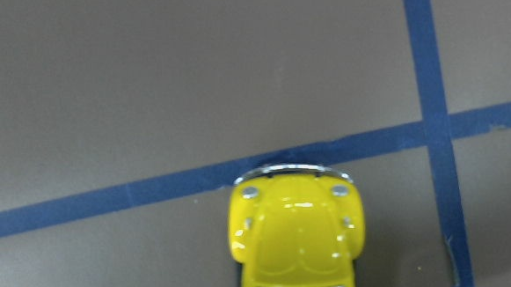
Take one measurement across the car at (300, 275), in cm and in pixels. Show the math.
True size ≈ 3.9 cm
Endpoints: (241, 275), (354, 275)
Size in the image = 354 - 241 = 113 px
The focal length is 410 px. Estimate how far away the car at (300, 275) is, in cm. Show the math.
Distance = focal length * true size / size in the image = 410 * 3.9 / 113 = 14.2 cm
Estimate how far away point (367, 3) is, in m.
0.16
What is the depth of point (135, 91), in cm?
16.1
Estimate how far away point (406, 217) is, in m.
0.17
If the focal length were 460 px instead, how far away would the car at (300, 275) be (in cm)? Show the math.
Distance = focal length * true size / size in the image = 460 * 3.9 / 113 = 15.9 cm
